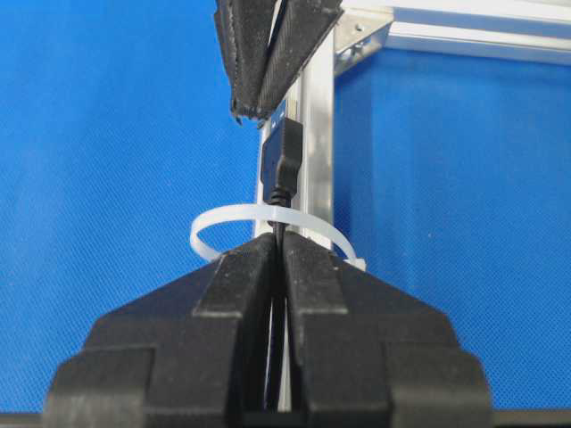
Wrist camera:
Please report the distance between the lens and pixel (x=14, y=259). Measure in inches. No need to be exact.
Approximately 9 inches
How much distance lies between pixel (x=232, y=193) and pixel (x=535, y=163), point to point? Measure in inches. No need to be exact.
Approximately 6 inches
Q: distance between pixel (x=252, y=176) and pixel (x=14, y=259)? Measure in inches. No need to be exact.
Approximately 4 inches
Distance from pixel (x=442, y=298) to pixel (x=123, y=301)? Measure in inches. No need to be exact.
Approximately 5 inches
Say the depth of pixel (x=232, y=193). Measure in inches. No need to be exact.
Approximately 10 inches
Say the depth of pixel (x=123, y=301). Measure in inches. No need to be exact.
Approximately 9 inches
